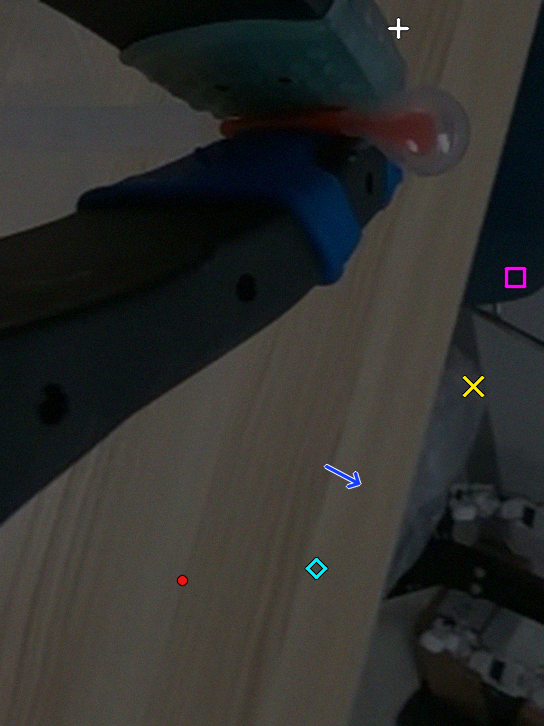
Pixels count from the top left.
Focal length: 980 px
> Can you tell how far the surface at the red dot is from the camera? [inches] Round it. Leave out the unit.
17
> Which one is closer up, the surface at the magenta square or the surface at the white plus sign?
surface at the white plus sign
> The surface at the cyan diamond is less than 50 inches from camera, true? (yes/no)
Yes
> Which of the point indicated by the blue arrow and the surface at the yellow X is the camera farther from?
surface at the yellow X
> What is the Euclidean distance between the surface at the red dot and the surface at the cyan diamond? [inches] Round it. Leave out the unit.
4
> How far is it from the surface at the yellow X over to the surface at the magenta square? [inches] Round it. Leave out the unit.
28
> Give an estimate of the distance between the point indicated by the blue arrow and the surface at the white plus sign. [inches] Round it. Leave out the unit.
9
